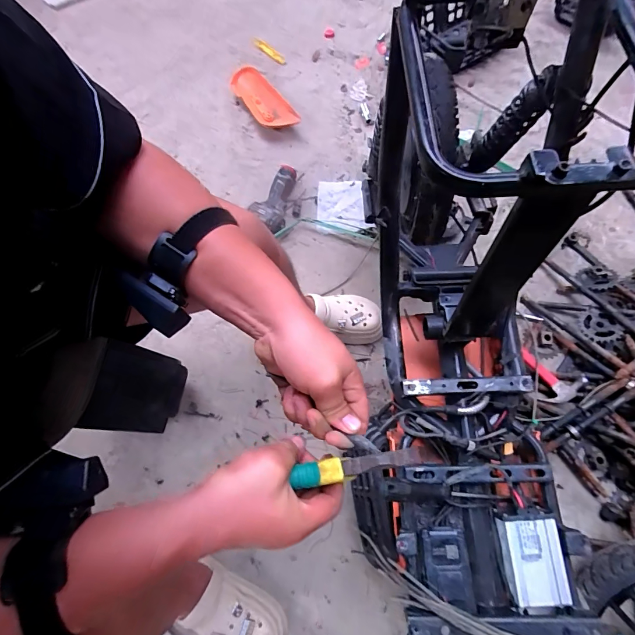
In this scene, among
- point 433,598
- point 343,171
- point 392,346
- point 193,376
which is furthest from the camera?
point 343,171

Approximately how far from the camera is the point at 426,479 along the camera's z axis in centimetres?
51.8

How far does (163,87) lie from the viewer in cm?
131.7

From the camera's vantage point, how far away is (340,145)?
1135mm

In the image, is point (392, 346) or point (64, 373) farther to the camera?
point (392, 346)

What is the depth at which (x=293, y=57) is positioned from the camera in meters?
1.255

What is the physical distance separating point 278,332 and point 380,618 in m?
0.713

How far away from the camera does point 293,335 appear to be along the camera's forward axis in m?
0.303

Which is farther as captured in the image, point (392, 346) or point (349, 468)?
point (392, 346)

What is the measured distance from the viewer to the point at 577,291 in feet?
3.006

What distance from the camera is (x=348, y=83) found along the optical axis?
3.939 ft

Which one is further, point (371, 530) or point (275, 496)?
point (371, 530)

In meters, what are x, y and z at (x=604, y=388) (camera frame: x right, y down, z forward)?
(0.606, 0.150, 0.776)

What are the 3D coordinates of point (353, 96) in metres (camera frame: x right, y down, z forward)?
(0.117, -0.710, 1.182)

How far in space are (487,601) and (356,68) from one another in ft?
4.667

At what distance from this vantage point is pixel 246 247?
1.097ft

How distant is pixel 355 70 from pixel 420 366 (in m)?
1.053

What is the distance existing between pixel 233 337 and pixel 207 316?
0.093 metres

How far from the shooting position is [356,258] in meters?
1.008

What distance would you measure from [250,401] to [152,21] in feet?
5.059

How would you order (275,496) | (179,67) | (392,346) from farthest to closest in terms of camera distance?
(179,67)
(392,346)
(275,496)

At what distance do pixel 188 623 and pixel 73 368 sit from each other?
0.536 m

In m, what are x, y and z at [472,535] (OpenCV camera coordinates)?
(0.221, 0.310, 0.523)
